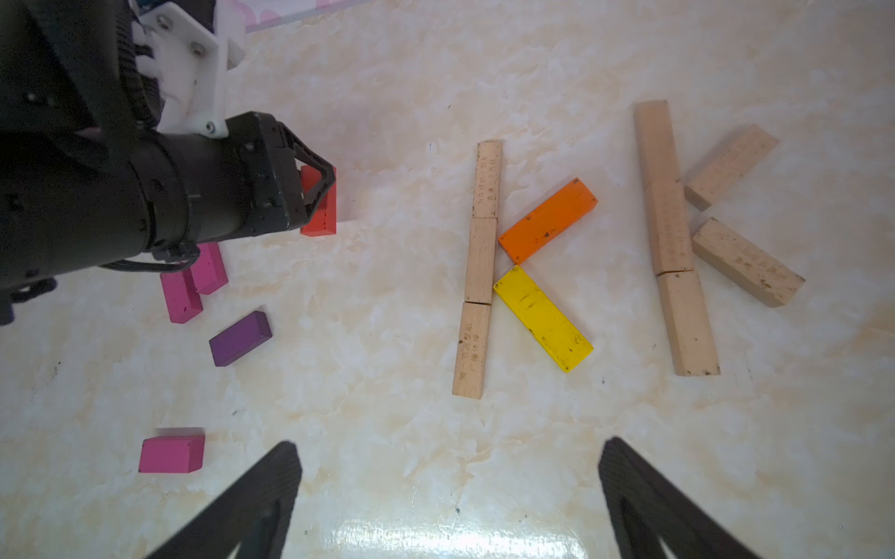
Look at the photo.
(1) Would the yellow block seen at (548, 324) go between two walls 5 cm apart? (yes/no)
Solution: yes
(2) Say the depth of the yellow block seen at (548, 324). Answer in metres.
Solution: approx. 0.265 m
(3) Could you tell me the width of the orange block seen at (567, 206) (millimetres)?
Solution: approx. 30 mm
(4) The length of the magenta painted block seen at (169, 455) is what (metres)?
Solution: approx. 0.064 m
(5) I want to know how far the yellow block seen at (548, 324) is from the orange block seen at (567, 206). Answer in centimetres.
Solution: approx. 10.2 cm
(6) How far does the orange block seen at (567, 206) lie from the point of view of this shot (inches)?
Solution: approx. 11.2 in
